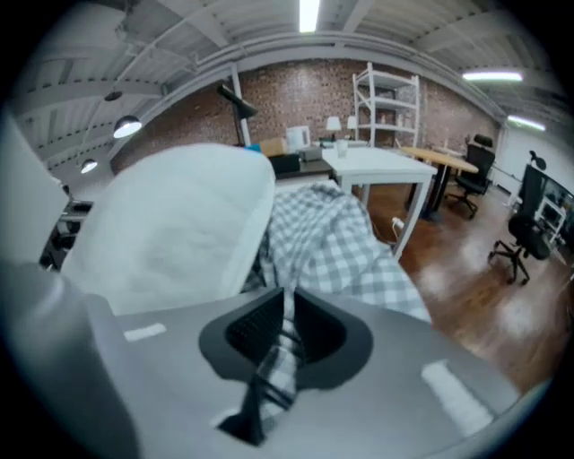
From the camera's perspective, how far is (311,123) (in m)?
2.209

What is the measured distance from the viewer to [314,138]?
7.781 feet

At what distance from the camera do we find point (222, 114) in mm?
2132

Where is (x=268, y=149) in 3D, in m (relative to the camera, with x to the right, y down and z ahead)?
(-0.101, -0.382, 0.637)

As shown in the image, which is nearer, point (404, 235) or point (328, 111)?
point (404, 235)

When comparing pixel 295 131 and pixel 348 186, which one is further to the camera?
pixel 295 131

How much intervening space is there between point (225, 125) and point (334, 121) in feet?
6.968

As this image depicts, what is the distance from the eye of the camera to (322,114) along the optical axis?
2096 mm

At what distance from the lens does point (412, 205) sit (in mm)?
670

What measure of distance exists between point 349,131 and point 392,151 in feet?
2.972

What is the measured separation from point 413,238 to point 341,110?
2480 mm

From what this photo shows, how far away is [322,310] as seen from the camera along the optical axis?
68mm

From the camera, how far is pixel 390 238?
1188 mm

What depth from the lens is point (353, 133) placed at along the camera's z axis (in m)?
2.173

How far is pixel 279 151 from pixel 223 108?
2.713m

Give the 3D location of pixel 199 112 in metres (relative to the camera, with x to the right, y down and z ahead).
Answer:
(-1.883, -2.369, 2.066)

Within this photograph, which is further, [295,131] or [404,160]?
[295,131]

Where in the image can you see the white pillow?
(187, 225)
